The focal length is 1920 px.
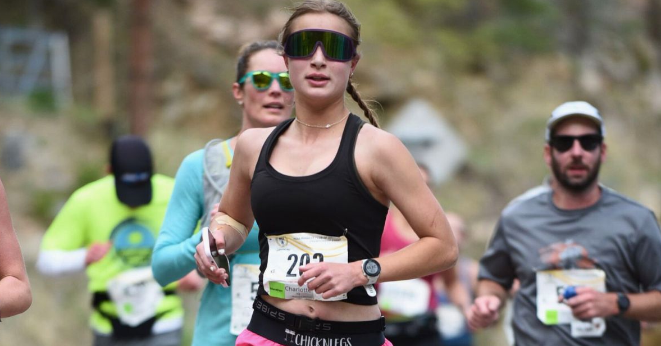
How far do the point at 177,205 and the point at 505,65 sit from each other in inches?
1434

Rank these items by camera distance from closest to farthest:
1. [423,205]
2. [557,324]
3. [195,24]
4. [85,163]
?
[423,205] < [557,324] < [85,163] < [195,24]

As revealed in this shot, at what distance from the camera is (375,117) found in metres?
7.27

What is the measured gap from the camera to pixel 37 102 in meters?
33.3

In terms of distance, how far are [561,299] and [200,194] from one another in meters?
2.12

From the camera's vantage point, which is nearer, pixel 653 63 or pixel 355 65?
pixel 355 65

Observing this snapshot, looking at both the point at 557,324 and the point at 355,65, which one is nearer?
the point at 355,65

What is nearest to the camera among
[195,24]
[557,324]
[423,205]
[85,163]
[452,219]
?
[423,205]

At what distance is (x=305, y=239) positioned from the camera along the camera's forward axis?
6.36 metres

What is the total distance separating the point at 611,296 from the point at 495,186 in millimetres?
30909

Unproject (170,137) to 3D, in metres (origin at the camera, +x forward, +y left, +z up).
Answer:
(34.97, 2.91, 0.64)

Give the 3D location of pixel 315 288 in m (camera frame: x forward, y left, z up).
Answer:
(5.94, 0.05, -0.36)

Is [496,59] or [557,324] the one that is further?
[496,59]

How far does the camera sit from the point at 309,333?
6.41 m

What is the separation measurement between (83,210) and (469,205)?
26.4 metres

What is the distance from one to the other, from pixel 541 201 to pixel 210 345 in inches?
106

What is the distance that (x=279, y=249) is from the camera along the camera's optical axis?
6488 millimetres

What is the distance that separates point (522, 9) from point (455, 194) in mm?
7961

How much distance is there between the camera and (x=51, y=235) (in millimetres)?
12811

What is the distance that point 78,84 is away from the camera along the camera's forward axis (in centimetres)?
3600

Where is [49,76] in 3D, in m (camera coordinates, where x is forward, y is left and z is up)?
(34.97, 5.11, 1.75)

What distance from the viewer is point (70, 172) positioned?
3097 centimetres

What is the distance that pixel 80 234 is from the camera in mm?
12788
